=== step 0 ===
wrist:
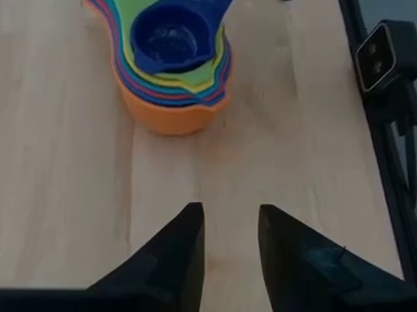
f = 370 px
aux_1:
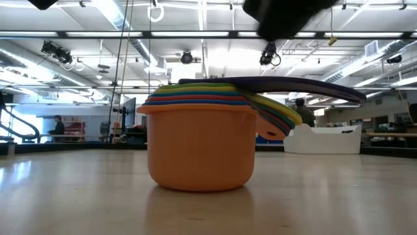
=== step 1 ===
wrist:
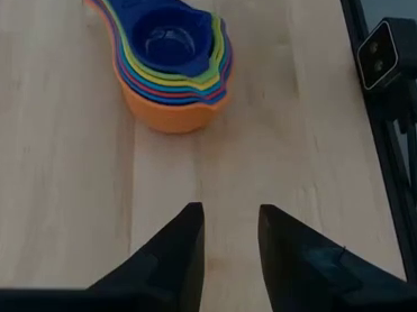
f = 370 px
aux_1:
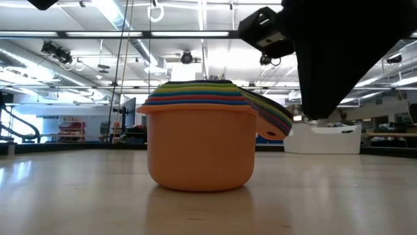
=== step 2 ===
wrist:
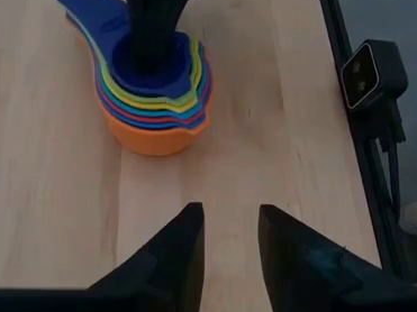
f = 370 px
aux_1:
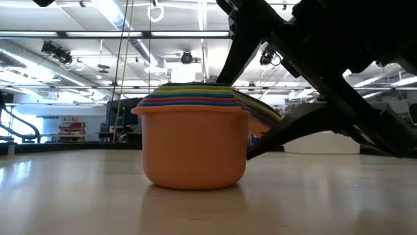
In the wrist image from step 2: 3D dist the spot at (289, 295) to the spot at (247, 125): 23.9 cm
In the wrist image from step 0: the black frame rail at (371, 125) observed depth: 31.0 cm
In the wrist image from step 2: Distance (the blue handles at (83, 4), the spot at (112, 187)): 13.6 cm
